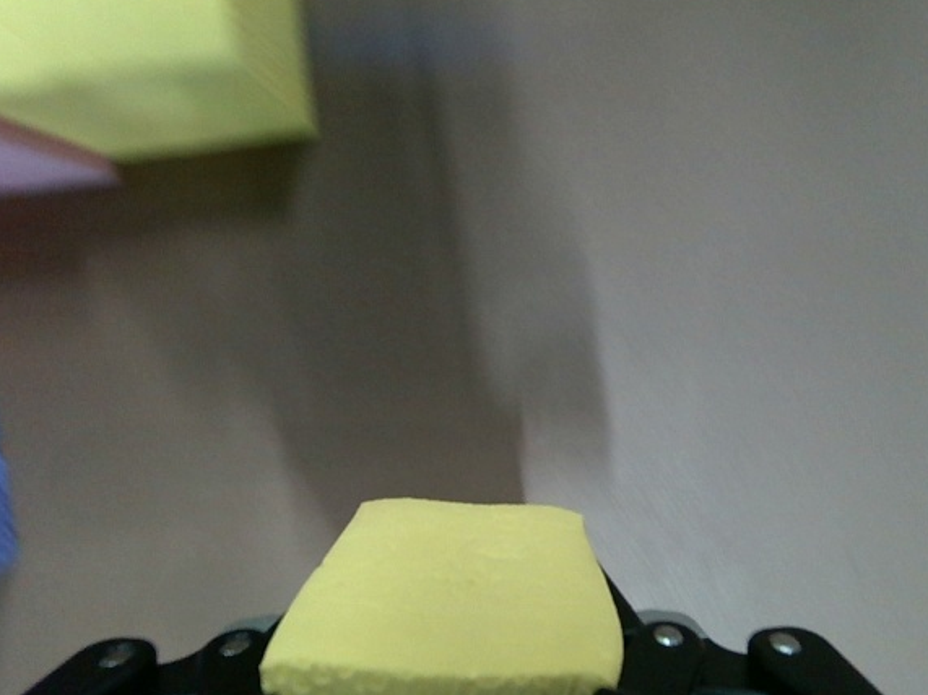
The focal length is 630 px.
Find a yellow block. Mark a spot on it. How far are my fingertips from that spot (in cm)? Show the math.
Where the fingertips would meet: pixel (469, 570), depth ≈ 16.4 cm
Yellow block: pixel (447, 614), depth ≈ 10.4 cm
Forward = object depth − fingertip depth = 10.4 − 16.4 = -6.0 cm
Right of the fingertips ≈ 0.0 cm
Down from the fingertips ≈ -1.4 cm
Distance = √(forward² + right² + down²) = √((-6.0)² + 0.0² + (-1.4)²) = 6.2 cm
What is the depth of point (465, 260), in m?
0.196
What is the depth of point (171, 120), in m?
0.168
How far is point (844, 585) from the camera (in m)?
0.204
